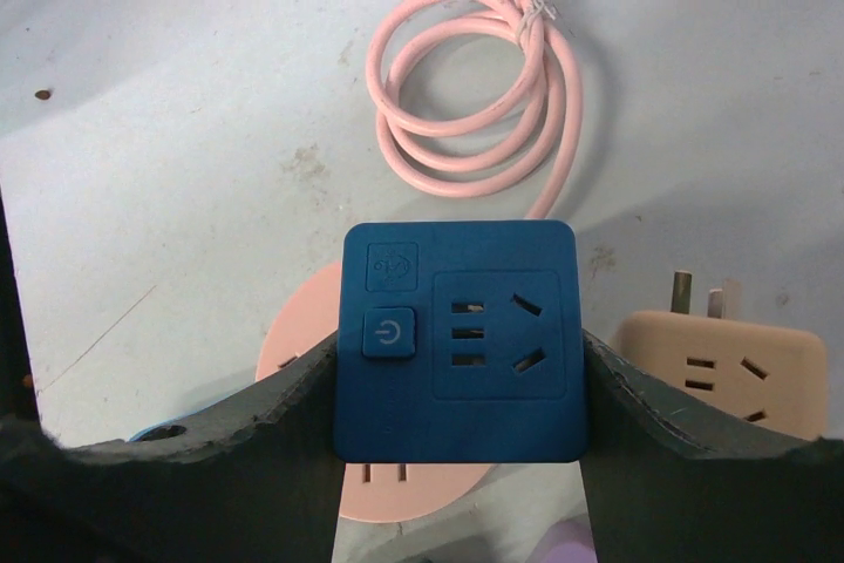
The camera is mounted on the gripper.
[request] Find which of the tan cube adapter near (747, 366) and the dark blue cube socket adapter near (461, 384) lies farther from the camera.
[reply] tan cube adapter
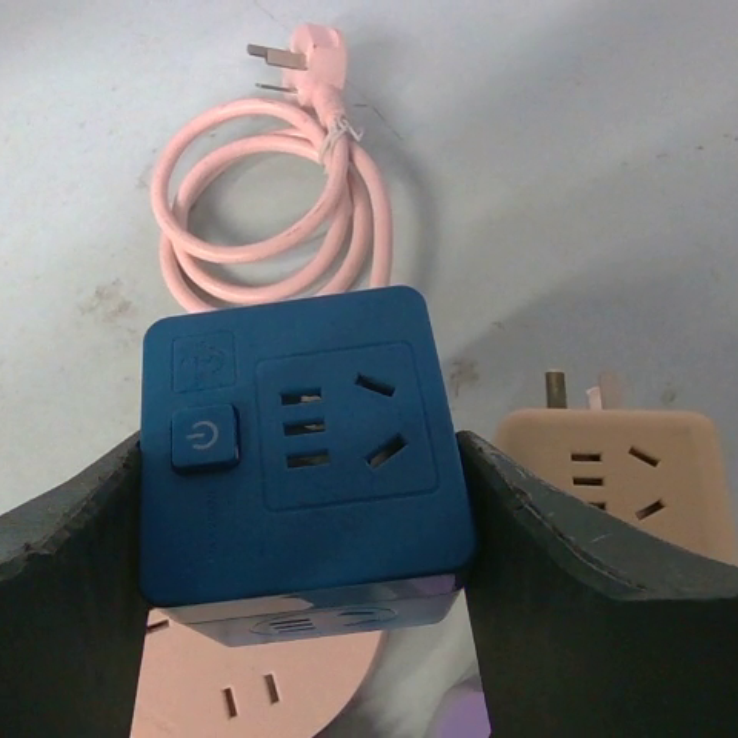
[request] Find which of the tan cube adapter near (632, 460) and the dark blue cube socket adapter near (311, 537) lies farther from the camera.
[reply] tan cube adapter
